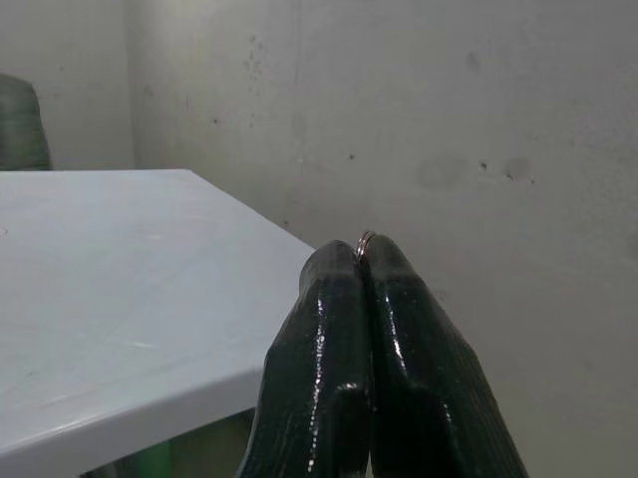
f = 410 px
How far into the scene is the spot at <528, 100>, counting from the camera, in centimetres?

45.7 centimeters.

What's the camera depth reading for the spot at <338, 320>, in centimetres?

6.5 centimeters.

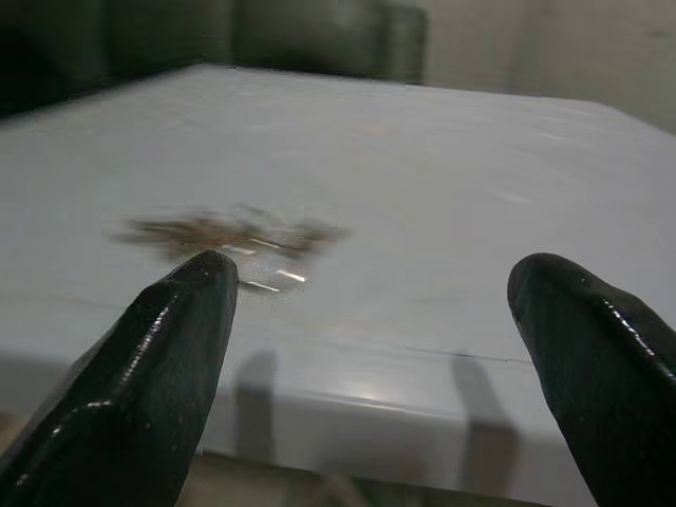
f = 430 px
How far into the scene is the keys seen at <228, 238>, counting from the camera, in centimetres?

25.6 centimeters.

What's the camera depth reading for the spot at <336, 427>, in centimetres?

17.1 centimeters.

